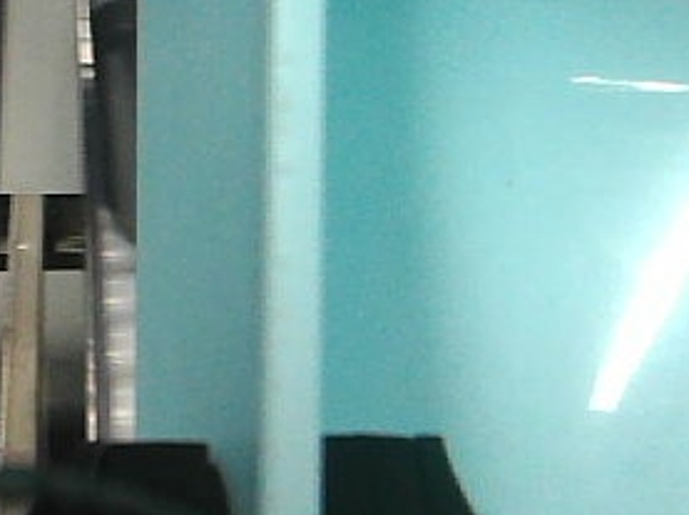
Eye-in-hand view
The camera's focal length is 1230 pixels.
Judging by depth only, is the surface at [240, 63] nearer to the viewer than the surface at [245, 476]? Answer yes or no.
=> No.
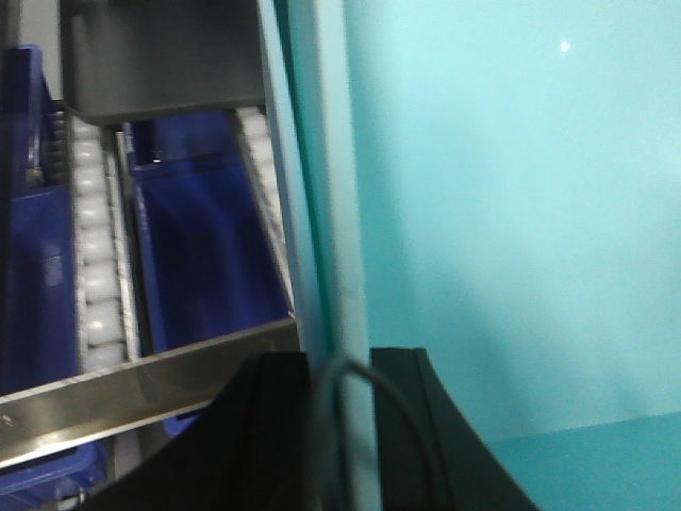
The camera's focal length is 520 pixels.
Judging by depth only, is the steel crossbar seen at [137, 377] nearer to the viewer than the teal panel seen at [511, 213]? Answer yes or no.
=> No.
